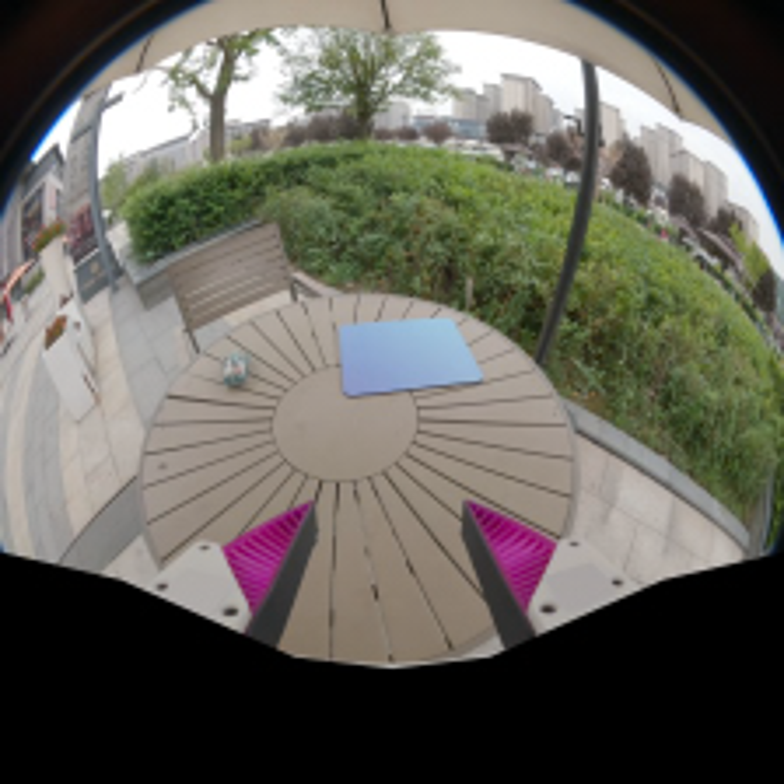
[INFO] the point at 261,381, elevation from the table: 0.0 centimetres
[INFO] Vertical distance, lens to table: 39.7 centimetres
